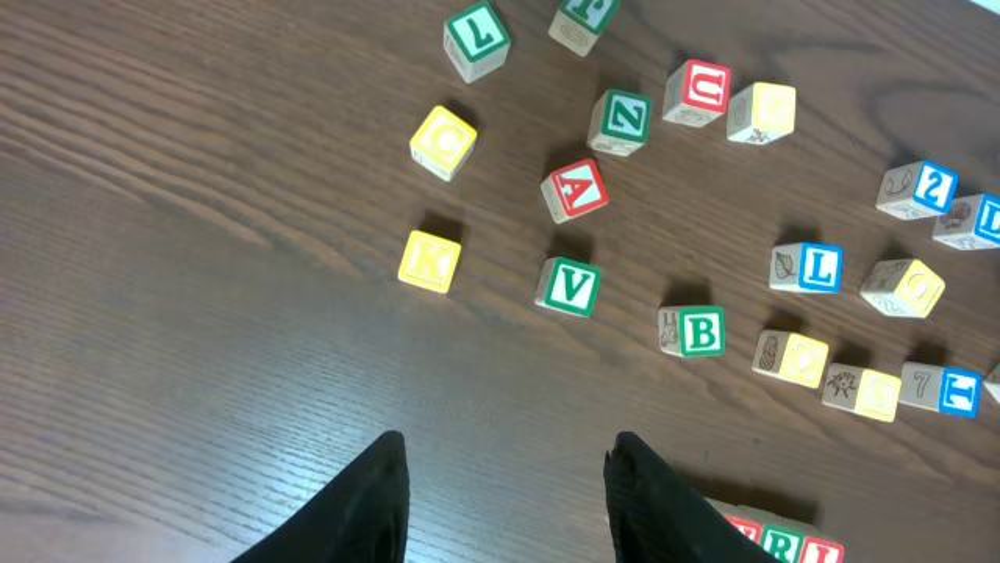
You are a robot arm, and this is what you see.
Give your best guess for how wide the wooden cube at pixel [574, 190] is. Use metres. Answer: roughly 0.037 metres
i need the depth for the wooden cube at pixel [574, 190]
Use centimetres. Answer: roughly 30.6 centimetres
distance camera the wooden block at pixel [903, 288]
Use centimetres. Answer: roughly 33.6 centimetres
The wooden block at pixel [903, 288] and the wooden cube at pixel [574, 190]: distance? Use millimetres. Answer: roughly 235 millimetres
